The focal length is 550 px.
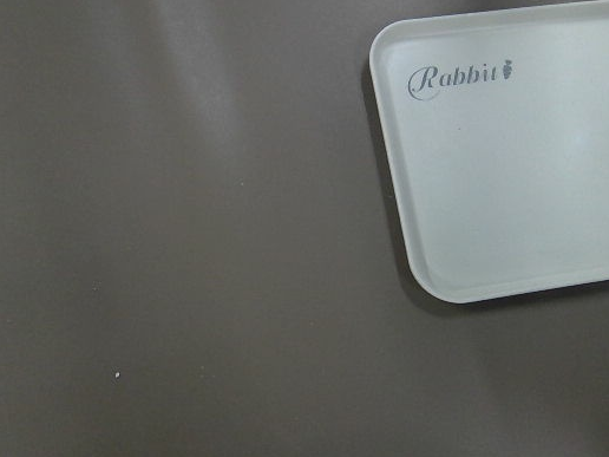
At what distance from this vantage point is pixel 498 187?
413mm

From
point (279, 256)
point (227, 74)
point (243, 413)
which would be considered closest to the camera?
point (243, 413)

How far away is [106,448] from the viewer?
13.90 inches

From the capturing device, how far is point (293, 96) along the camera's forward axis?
419mm

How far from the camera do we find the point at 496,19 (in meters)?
0.44

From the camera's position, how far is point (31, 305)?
0.37 meters

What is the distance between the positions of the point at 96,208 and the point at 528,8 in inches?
14.61

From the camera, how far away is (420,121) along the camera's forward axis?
0.42 m

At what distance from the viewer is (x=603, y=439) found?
0.38m

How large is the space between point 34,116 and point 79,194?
0.07 meters

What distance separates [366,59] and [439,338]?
21.8 centimetres

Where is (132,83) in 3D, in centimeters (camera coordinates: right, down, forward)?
(-12.8, -10.9, 41.2)

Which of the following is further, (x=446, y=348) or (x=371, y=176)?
(x=371, y=176)

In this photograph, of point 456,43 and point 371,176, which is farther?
point 456,43

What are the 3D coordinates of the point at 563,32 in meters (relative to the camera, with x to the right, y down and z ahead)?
(0.210, -0.159, 0.448)

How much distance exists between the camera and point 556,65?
1.446 ft

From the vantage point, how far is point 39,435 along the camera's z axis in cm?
35.2

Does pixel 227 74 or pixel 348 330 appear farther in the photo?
pixel 227 74

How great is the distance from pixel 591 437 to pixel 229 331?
0.854 ft

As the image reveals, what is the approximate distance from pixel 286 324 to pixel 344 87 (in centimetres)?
18.5

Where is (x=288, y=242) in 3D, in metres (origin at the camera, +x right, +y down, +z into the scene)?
(-0.011, 0.010, 0.392)

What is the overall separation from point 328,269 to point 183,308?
4.12 inches

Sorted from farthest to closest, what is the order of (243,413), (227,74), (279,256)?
(227,74) > (279,256) > (243,413)
